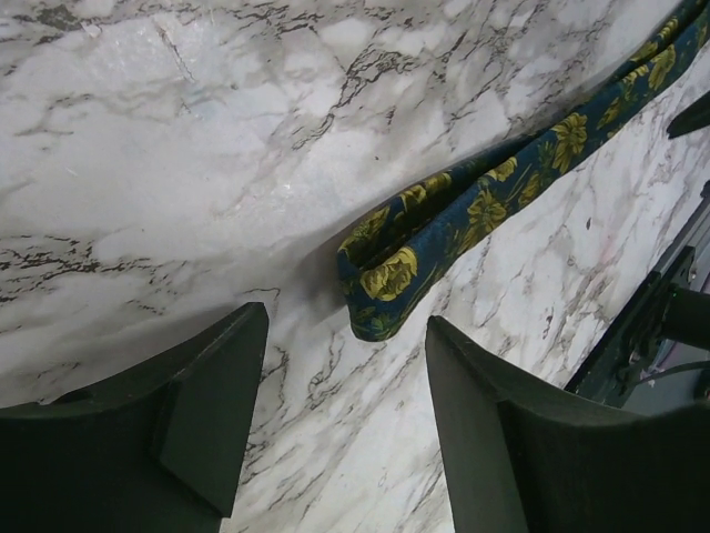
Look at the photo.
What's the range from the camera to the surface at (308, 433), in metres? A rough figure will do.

0.19m

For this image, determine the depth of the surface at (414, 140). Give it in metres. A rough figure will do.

0.19m

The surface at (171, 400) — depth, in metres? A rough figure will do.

0.09m

